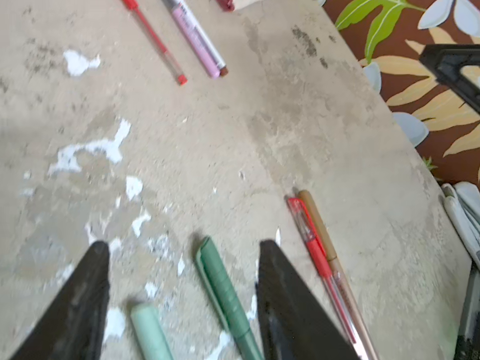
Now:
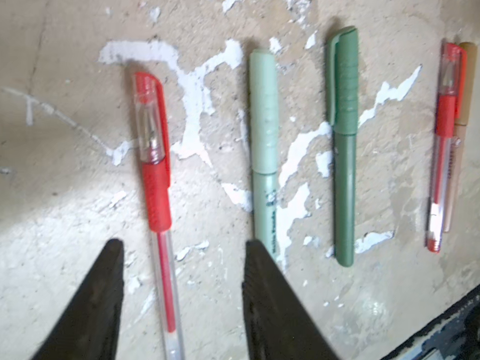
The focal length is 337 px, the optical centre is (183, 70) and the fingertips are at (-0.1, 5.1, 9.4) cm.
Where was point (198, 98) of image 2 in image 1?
out of view
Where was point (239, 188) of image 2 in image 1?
out of view
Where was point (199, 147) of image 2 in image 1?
out of view
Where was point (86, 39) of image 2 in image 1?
out of view
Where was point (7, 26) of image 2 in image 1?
out of view
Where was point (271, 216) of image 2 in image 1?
out of view
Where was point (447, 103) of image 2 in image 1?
[313, 247]
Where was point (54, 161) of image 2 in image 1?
out of view
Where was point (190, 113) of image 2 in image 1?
out of view
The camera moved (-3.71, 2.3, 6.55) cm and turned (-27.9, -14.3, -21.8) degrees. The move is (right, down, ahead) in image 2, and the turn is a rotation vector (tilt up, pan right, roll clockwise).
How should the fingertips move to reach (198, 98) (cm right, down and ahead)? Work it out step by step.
In image 1: out of view, so can't triangulate
Depth ≈ 16.0 cm
Right of the camera = (x − centre x) × depth / focal length = (198 − 183) × 16.0 / 337 = 0.7 cm
Down from the camera = (y − centre y) × depth / focal length = (98 − 70) × 16.0 / 337 = 1.3 cm
Offset = (right, down, depth) − fingertips = (0.7, 1.3, 16.0) − (-0.1, 5.1, 9.4) = (0.8, -3.8, 6.6) cm
Between the fingers? no
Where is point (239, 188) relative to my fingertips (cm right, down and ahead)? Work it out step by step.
In image 1: out of view, so can't triangulate
Depth ≈ 17.5 cm
Right of the camera ≈ 2.9 cm
Down from the camera ≈ 5.7 cm
Offset = (right, down, depth) − fingertips = (2.9, 5.7, 17.5) − (-0.1, 5.1, 9.4) = (3.0, 0.6, 8.1) cm
Between the fingers? no
